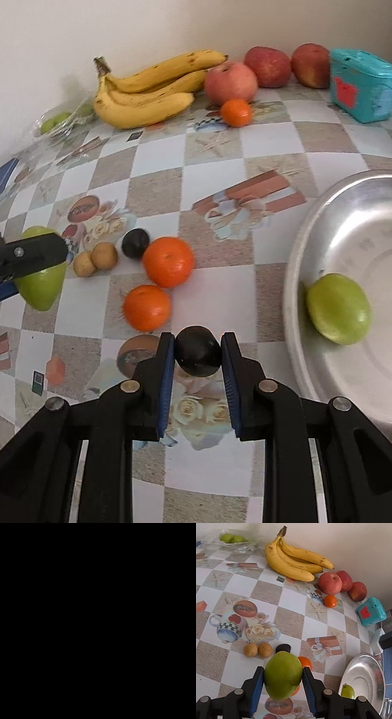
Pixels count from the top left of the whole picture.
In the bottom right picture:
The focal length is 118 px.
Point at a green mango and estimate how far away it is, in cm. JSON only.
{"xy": [283, 676], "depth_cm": 10.1}
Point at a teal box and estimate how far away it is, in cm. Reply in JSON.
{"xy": [370, 613], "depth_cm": 29.3}
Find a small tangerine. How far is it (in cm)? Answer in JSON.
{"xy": [330, 601], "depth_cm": 27.9}
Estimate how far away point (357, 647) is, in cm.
29.1
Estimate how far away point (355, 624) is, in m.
0.321
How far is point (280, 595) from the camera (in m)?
0.267
